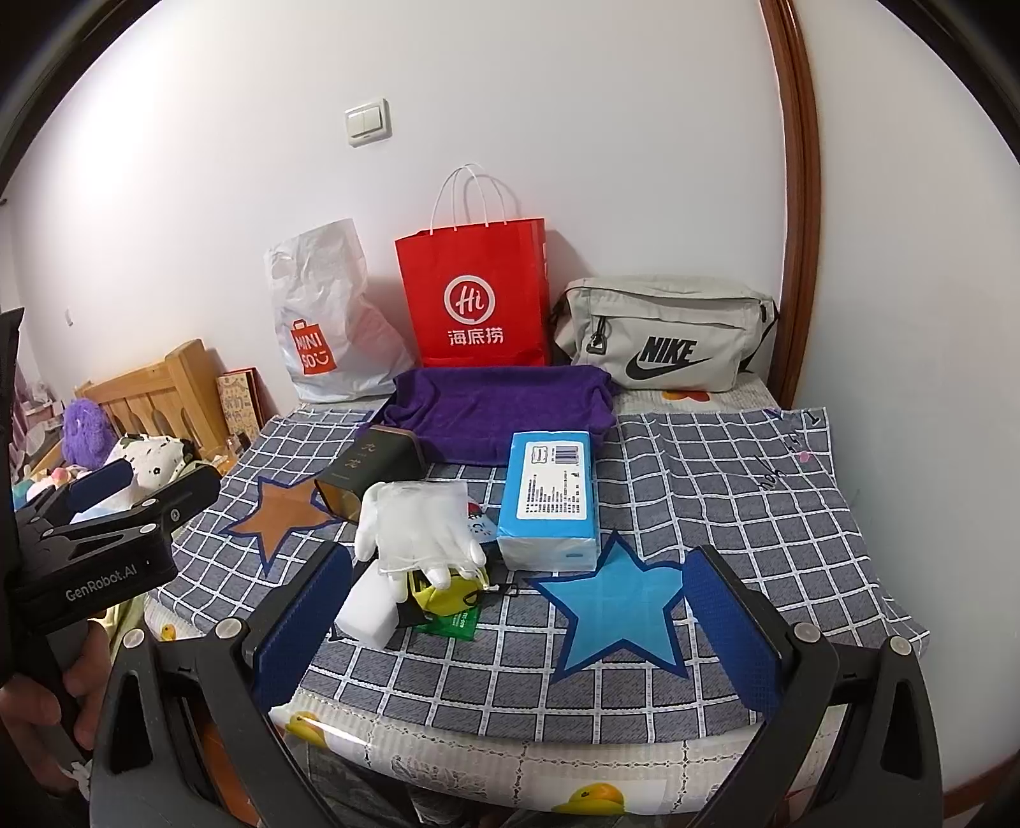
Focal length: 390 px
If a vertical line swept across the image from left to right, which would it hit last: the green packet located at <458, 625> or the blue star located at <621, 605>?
the blue star
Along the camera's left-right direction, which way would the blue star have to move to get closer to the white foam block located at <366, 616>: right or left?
left
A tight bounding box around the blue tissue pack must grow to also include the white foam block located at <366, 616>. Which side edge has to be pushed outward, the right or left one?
left
